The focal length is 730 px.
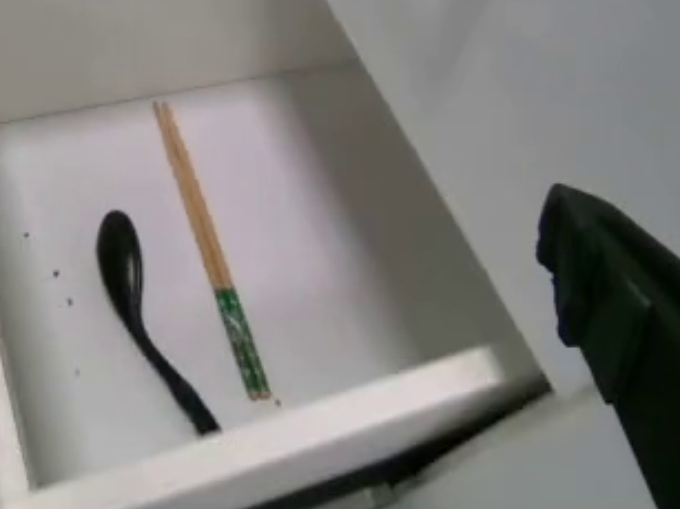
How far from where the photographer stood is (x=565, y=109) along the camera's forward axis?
0.253 m

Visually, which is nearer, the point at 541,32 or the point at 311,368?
the point at 541,32

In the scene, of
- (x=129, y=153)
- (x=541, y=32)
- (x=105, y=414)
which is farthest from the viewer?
(x=129, y=153)

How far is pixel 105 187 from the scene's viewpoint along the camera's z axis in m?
0.468

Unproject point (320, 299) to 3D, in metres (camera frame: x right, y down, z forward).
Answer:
(-0.014, 0.029, 0.469)

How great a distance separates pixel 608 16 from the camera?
22.9 centimetres

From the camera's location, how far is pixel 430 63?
0.310m

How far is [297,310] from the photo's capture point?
0.462 meters

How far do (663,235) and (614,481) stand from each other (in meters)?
0.097

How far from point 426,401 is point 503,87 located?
128 mm

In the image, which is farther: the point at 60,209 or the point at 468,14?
the point at 60,209

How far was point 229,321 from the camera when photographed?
0.443 meters

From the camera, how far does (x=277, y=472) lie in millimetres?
298

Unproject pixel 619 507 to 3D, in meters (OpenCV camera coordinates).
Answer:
(0.098, 0.090, 0.281)

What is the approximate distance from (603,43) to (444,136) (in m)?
0.090

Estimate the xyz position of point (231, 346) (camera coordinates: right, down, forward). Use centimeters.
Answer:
(-6.7, 5.6, 43.8)

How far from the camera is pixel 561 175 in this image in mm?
263

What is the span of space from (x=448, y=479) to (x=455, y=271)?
0.152 meters

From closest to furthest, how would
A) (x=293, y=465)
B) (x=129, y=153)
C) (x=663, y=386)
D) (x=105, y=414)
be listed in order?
1. (x=663, y=386)
2. (x=293, y=465)
3. (x=105, y=414)
4. (x=129, y=153)

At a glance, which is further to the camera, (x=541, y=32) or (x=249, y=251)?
(x=249, y=251)

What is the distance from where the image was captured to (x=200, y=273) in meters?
0.454

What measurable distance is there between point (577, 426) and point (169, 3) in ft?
1.126

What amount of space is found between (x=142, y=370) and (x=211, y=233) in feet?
0.334
